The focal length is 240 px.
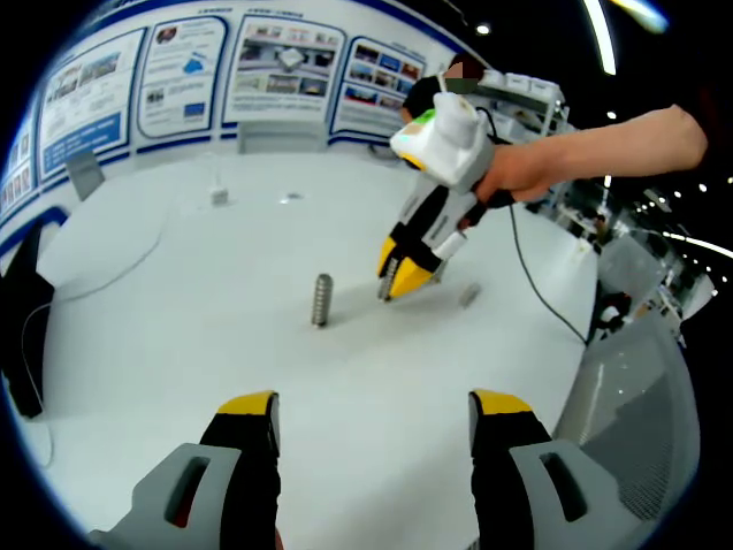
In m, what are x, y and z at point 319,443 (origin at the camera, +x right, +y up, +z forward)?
(-0.034, -0.120, 0.143)

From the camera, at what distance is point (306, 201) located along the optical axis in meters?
0.49

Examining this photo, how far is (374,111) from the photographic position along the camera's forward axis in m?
2.09

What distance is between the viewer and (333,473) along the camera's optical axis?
12.6cm

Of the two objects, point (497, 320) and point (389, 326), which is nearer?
point (389, 326)

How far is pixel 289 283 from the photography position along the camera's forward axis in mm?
276

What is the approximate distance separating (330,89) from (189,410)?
240.3 cm

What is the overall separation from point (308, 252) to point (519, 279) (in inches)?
15.52

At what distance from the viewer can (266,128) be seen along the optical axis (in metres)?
0.85

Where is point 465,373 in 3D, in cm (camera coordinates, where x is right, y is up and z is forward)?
(10.0, -9.9, 21.9)

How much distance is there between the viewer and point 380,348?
0.23 m

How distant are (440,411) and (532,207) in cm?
157.9

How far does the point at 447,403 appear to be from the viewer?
0.19m

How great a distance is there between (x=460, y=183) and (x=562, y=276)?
0.56 metres

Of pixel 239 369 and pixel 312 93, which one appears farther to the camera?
pixel 312 93

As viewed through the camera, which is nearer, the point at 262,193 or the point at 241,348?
the point at 241,348

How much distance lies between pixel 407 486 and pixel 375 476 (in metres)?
0.03

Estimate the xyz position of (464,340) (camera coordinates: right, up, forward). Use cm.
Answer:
(11.2, -7.4, 25.7)

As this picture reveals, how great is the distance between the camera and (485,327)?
0.28 m

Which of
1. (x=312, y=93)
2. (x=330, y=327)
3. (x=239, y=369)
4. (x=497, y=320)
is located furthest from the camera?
(x=312, y=93)

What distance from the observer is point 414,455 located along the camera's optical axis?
14.6 centimetres

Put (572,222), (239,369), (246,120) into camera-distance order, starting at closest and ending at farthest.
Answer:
(239,369) → (246,120) → (572,222)

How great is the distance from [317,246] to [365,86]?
2.34 m
